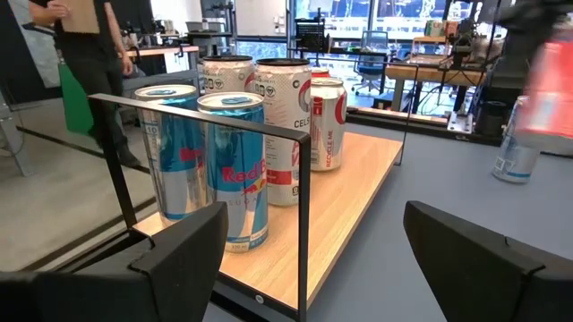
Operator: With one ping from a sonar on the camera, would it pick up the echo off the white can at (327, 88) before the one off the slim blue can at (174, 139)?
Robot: No
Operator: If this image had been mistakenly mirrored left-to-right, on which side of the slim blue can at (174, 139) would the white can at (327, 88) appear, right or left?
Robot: Left
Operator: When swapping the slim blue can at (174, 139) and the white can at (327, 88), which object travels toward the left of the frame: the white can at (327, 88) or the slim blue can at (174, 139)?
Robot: The white can
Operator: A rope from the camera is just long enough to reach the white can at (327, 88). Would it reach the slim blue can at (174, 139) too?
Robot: Yes
